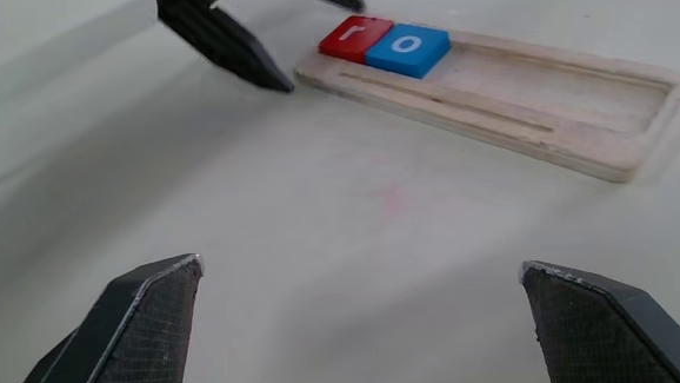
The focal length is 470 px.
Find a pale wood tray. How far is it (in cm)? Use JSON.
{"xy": [590, 114], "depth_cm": 17.5}
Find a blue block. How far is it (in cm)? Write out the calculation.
Location: (410, 50)
Endpoints: (379, 41), (441, 57)
Apparent span = sqrt((441 - 379)**2 + (57 - 41)**2) = 64 px
Actual span ~ 3.3 cm
Distance = focal length * actual span / apparent span = 470 * 3.3 / 64 = 24.2 cm
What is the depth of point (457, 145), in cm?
18.6
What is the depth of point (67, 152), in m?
0.272
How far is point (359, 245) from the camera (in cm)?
16.7
